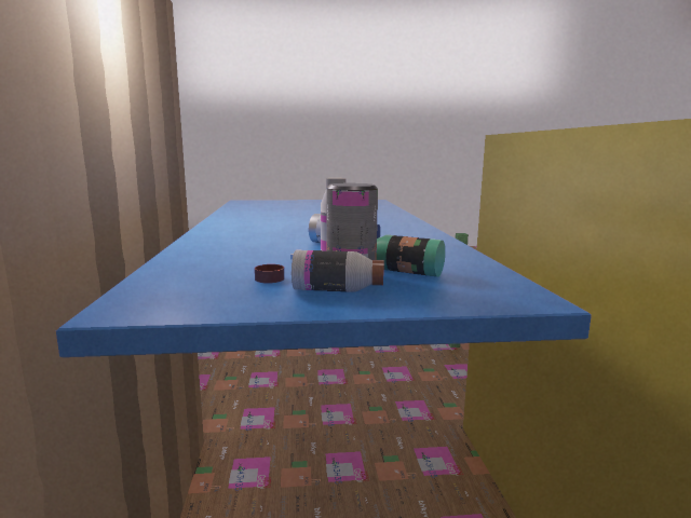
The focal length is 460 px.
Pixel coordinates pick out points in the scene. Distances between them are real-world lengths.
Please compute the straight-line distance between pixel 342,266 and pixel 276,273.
103 mm

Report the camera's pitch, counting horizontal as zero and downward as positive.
13°

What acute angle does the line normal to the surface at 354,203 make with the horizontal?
0°

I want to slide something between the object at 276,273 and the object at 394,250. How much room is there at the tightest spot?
112 mm

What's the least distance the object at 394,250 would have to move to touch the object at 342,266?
63 mm

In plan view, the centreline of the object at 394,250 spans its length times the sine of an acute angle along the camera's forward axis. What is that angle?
27°

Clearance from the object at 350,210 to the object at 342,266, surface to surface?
8 mm

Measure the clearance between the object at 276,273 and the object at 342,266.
26 mm

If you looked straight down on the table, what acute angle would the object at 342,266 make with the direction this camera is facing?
84°

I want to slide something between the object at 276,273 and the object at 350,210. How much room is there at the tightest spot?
55 mm

